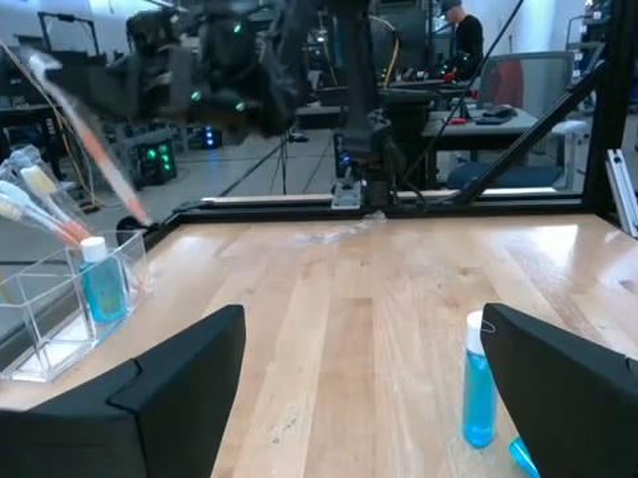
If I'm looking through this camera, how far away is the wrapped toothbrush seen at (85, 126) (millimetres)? around 406 millimetres
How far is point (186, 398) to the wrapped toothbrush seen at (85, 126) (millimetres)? around 410 millimetres
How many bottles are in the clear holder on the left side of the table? There is one bottle in the clear holder.
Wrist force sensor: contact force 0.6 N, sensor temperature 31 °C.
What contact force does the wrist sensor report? 0.6 N
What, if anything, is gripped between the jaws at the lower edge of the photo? Nothing is gripped between the jaws, which are open.
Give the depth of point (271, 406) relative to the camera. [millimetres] around 332 millimetres
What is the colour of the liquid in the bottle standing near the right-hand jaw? The liquid is blue.
